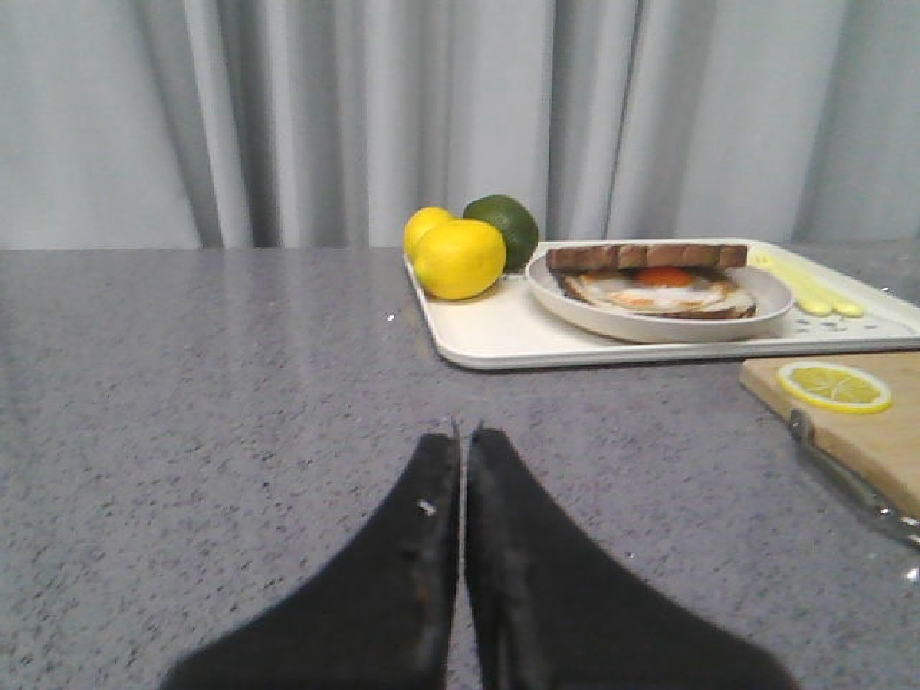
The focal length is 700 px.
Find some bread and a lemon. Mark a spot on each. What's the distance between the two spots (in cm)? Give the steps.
Bread: pixel (595, 258), depth ≈ 51.0 cm
Lemon: pixel (457, 262), depth ≈ 53.9 cm
Difference across the image ≈ 10.0 cm
Depth difference = 53.9 − 51.0 = 2.9 cm
Distance = √(difference across the image² + depth difference²) = √(10.0² + 2.9²) = 10.4 cm
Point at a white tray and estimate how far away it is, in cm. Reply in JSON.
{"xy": [499, 329], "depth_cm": 51.3}
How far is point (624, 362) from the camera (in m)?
0.470
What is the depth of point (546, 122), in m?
0.707
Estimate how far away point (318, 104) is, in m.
0.689
